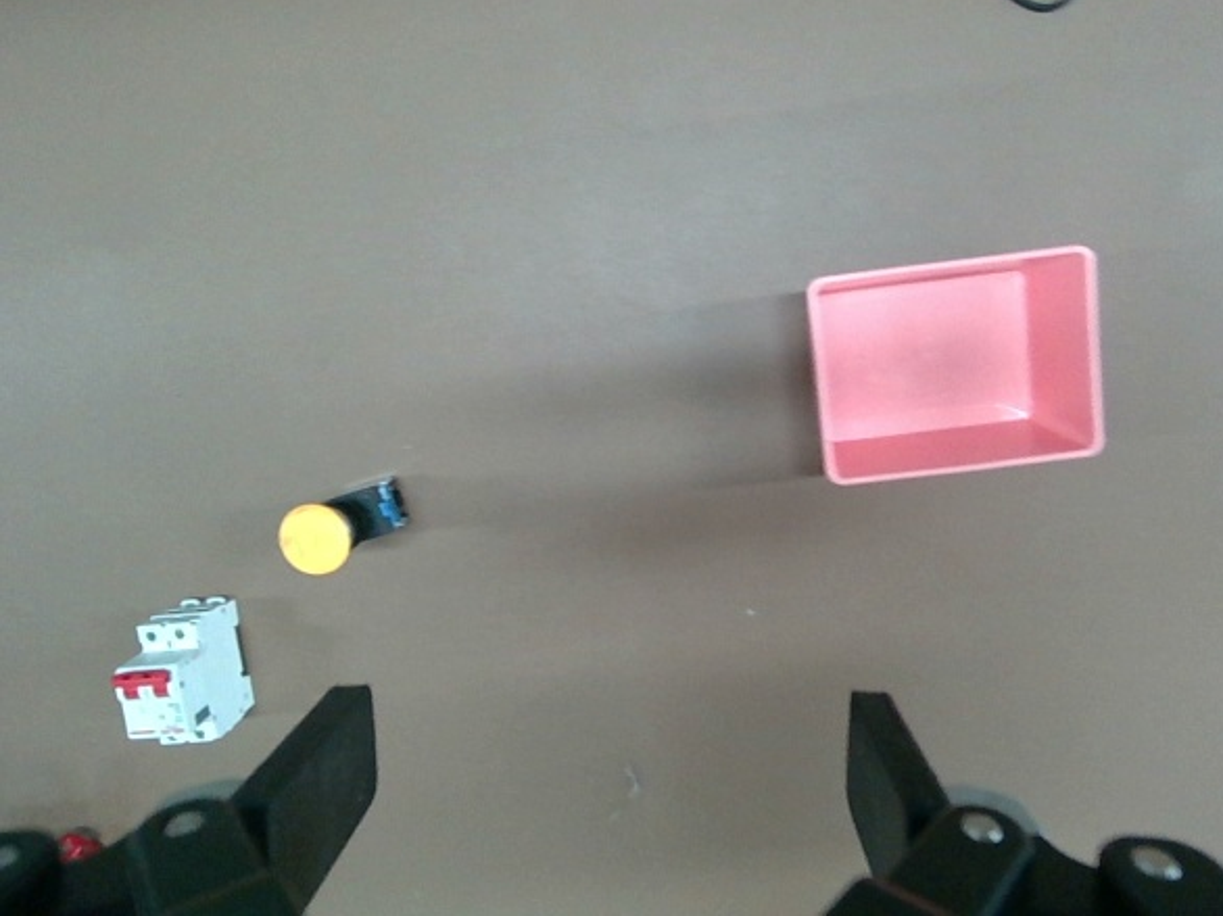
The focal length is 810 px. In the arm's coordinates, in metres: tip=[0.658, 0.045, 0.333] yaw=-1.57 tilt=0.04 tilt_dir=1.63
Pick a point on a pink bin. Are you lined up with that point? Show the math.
Pink bin: at (952, 364)
Where the gripper would land: (672, 451)
Offset right in the picture ≈ 0.169 m
Offset up in the picture ≈ 0.051 m
Picture right, in the arm's axes = (cos(yaw), sin(yaw)) = (cos(-1.57), sin(-1.57)) = (0.001, -1.000)
Picture up, in the arm's axes = (-sin(yaw), cos(yaw)) = (1.000, 0.001)
Move = offset right · picture right + offset up · picture up = 0.169 · (0.001, -1.000) + 0.051 · (1.000, 0.001) = (0.051, -0.169) m
New position = tip + move = (0.658, 0.045) + (0.051, -0.169) = (0.709, -0.124) m
Length of the move = √(0.051² + (-0.169)²) = 0.177 m
Lined up (within 0.02 m)? 0.177 ≥ 0.02, so no
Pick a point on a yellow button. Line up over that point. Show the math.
Yellow button: at (314, 531)
Where the gripper would land: (672, 451)
Offset right in the picture ≈ -0.189 m
Offset up in the picture ≈ -0.029 m
Picture right, in the arm's axes = (cos(yaw), sin(yaw)) = (cos(-1.57), sin(-1.57)) = (0.001, -1.000)
Picture up, in the arm's axes = (-sin(yaw), cos(yaw)) = (1.000, 0.001)
Move = offset right · picture right + offset up · picture up = -0.189 · (0.001, -1.000) + (-0.029) · (1.000, 0.001) = (-0.029, 0.189) m
New position = tip + move = (0.658, 0.045) + (-0.029, 0.189) = (0.629, 0.234) m
Length of the move = √((-0.029)² + 0.189²) = 0.191 m
Lined up before the move (within 0.02 m)? 0.191 ≥ 0.02, so no
